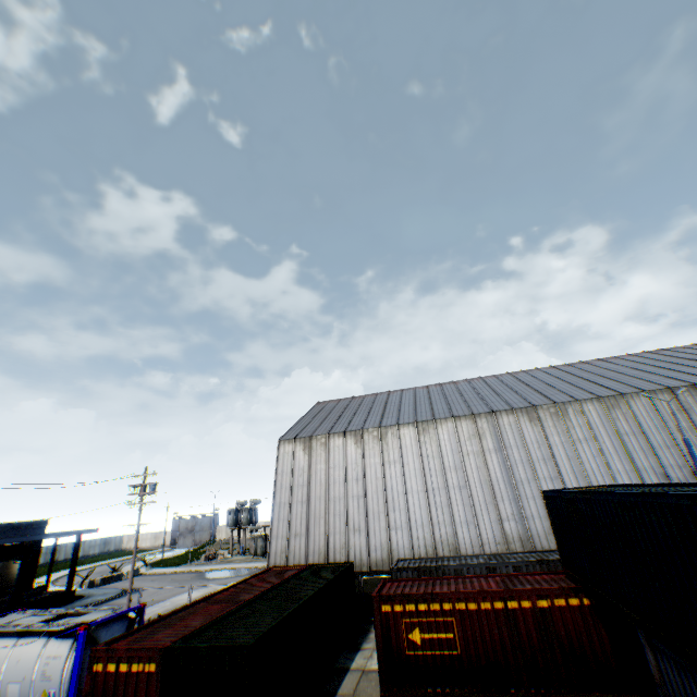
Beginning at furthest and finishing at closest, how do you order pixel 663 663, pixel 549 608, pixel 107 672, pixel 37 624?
pixel 37 624
pixel 549 608
pixel 107 672
pixel 663 663

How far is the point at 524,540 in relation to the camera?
69.8ft

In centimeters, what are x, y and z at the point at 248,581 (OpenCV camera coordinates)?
(-524, 1222, 1831)

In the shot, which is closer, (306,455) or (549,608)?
(549,608)

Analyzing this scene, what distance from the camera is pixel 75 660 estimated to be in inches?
485

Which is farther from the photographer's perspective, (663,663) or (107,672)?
(107,672)

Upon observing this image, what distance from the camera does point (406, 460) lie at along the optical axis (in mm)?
25844

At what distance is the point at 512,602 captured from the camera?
479 inches

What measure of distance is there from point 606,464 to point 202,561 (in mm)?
51074

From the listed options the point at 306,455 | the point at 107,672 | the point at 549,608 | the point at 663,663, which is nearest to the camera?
the point at 663,663

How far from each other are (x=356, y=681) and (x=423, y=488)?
12.5 m

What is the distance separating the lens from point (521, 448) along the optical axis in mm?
24250

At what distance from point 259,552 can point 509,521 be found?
124 feet

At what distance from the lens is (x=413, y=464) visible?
83.8 feet

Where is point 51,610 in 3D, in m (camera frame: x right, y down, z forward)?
(-13.41, 11.84, 15.75)

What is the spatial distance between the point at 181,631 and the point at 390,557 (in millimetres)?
14374

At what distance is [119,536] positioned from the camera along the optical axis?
252 ft

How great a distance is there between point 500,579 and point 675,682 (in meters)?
6.96

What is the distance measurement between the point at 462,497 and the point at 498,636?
467 inches

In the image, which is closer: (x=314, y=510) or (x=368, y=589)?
(x=368, y=589)

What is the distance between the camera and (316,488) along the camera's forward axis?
26438 millimetres

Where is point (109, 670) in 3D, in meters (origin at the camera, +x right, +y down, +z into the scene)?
(-7.00, 9.43, 10.21)

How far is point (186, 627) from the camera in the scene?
1180 centimetres
